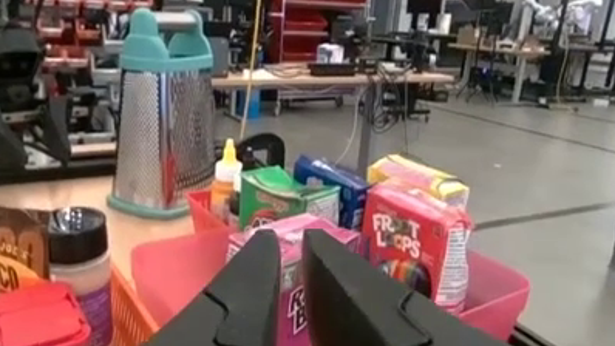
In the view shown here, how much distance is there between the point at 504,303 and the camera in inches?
14.37

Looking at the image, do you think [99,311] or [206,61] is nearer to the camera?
[99,311]

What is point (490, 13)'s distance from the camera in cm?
590.6

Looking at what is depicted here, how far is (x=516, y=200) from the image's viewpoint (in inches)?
133.01

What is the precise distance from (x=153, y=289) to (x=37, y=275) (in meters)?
0.108

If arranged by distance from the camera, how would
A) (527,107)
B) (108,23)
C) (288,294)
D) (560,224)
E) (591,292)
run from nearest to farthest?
(288,294)
(108,23)
(591,292)
(560,224)
(527,107)

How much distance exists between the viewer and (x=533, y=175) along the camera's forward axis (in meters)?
3.940

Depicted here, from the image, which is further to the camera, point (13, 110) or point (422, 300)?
point (13, 110)

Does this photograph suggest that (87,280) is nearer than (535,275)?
Yes

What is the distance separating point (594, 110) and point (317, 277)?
6.929 m

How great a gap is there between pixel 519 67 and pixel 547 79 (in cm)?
36.6

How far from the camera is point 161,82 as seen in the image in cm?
56.3

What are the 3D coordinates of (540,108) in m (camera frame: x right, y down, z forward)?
(2.592, -0.730, 6.040)

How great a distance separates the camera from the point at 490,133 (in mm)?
5103

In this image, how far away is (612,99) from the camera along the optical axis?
252.12 inches

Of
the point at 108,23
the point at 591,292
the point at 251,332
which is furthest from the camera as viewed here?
the point at 591,292

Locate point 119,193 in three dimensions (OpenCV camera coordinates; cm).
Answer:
(-23.7, 2.6, 60.6)

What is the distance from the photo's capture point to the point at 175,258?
0.402 metres

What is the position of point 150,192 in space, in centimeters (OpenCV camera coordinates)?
(-19.2, 2.4, 59.3)

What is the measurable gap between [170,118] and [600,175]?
4.215 metres

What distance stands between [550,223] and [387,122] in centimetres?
117.2

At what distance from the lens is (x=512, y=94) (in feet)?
21.421

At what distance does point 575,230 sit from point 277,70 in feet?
6.189
